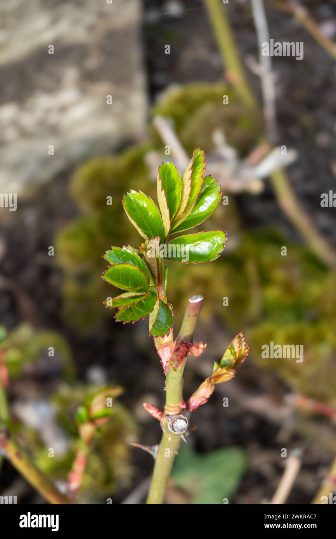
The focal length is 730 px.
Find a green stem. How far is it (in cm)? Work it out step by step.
Position in the image: (172, 403)
Endpoints: (156, 503), (193, 296)
Apparent size = √((193 − 156)² + (503 − 296)²) = 210 px
Physical size ≈ 7.7 cm
Distance from the camera = focal length × physical size / apparent size = 730 × 7.7 / 210 = 26.8 cm
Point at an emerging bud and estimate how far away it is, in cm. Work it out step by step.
Position in the image: (220, 371)
Endpoints: (189, 410), (244, 337)
Apparent size = √((244 − 189)² + (410 − 337)²) = 91 px
Physical size ≈ 3.2 cm
Distance from the camera = focal length × physical size / apparent size = 730 × 3.2 / 91 = 25.7 cm
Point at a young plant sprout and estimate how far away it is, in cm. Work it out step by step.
Position in the image: (153, 296)
Endpoints: (161, 501), (169, 164)
Apparent size = √((169 − 161)² + (501 − 164)²) = 337 px
Physical size ≈ 11.3 cm
Distance from the camera = focal length × physical size / apparent size = 730 × 11.3 / 337 = 24.5 cm
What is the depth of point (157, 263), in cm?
24.4
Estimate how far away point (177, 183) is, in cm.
24.7
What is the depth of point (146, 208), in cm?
24.7
